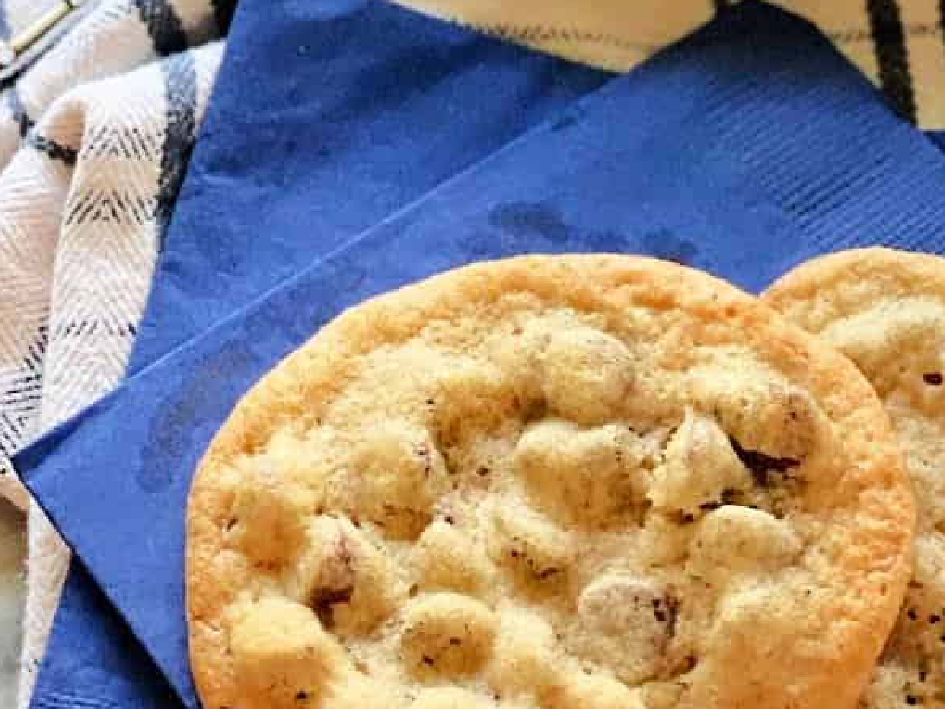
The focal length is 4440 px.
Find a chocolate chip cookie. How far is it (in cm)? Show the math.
Location: (538, 558)
Endpoints: (190, 655), (901, 462)
Span in the image = sqrt((901 - 190)**2 + (655 - 462)**2) = 737 px
True span ~ 9.0 cm
Distance from the camera = focal length * true span / span in the image = 4440 * 9.0 / 737 = 54.2 cm
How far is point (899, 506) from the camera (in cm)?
54.1
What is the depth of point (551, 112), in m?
0.601
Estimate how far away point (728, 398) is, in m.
0.547
